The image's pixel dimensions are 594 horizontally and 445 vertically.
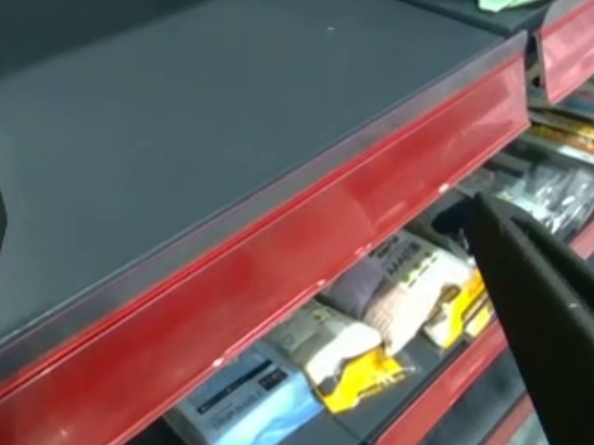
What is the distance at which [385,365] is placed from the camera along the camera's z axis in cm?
66.2

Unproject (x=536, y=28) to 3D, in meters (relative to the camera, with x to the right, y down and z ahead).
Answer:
(0.125, -0.104, 0.350)

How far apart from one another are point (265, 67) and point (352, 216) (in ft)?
0.29

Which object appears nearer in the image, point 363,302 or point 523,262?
point 523,262

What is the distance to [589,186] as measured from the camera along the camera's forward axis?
88.2 centimetres

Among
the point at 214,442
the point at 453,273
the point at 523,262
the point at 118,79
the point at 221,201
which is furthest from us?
the point at 453,273

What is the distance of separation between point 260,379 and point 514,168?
481 millimetres

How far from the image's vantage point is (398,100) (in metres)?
0.27

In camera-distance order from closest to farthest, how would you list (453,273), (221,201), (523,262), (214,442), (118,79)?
(523,262) → (221,201) → (118,79) → (214,442) → (453,273)

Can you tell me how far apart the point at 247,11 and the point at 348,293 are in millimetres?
407

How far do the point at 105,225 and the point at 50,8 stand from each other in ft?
0.65

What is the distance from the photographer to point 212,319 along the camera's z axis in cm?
20.5

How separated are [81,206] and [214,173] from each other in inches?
1.99

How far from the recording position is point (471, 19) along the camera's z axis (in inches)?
13.44

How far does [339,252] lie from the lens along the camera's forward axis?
0.25 meters

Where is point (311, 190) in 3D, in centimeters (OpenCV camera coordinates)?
(0.4, -1.2, 23.3)

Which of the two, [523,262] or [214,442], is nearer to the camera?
[523,262]

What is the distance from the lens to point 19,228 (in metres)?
0.19

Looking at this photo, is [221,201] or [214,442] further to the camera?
[214,442]

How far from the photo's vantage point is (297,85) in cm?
27.7

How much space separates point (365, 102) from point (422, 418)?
1.604 feet

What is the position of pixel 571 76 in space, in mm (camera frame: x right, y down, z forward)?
(147, -80, 359)

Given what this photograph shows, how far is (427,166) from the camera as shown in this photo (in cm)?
28.6
